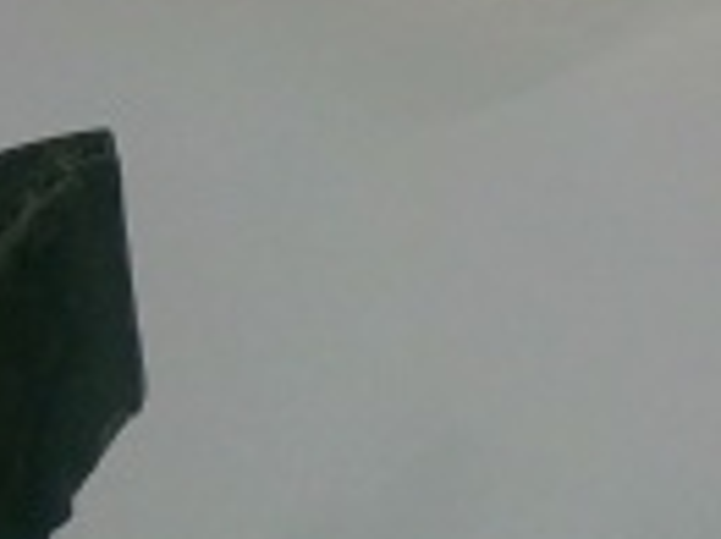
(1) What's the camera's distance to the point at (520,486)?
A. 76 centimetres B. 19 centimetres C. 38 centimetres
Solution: B.
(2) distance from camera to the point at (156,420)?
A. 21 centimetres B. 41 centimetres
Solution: A.
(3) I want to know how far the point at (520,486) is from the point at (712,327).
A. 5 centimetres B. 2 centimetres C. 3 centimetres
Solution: A.
